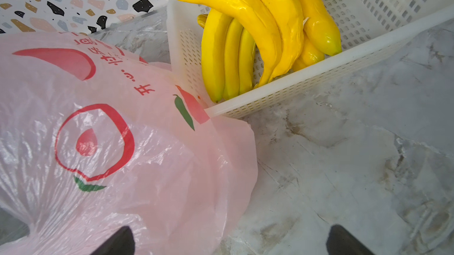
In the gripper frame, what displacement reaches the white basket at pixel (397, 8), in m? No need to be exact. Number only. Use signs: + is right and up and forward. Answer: [0.22, 0.10, 0.24]
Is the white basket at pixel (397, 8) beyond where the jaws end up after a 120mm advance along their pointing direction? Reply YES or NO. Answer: YES
